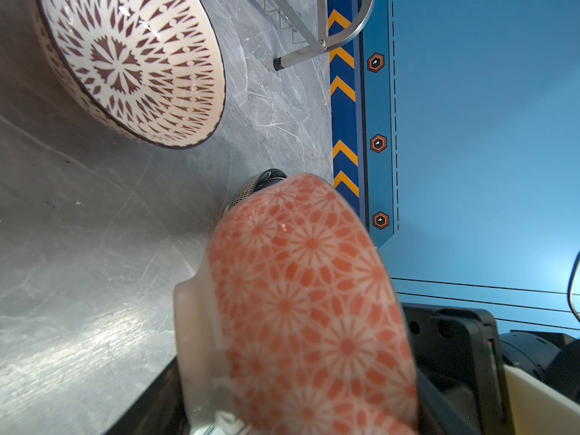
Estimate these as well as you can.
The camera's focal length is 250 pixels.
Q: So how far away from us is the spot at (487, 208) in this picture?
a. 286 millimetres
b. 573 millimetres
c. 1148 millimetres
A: b. 573 millimetres
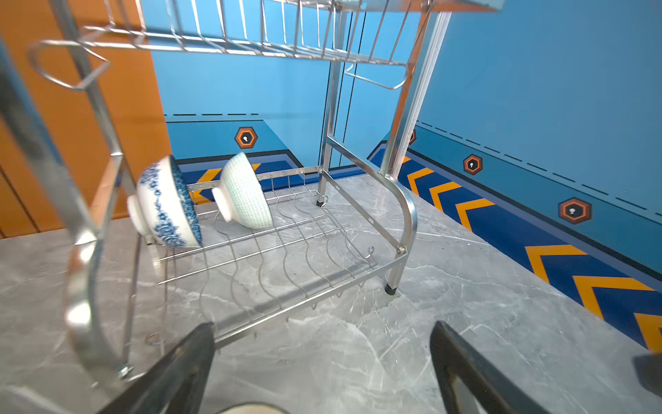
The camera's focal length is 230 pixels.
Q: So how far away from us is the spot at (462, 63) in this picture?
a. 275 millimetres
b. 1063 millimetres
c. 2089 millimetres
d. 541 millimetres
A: d. 541 millimetres
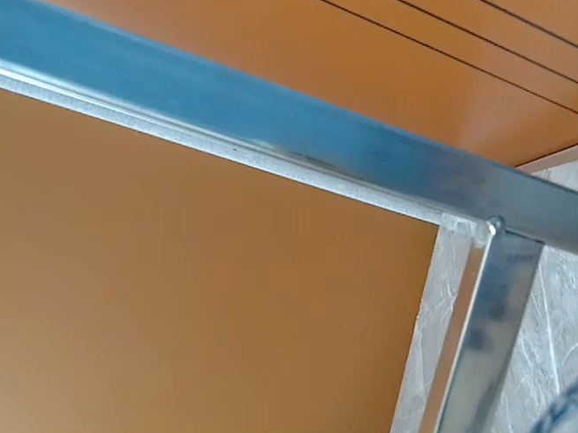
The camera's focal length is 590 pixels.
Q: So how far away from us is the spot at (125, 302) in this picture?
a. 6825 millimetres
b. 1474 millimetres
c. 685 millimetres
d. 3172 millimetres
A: c. 685 millimetres
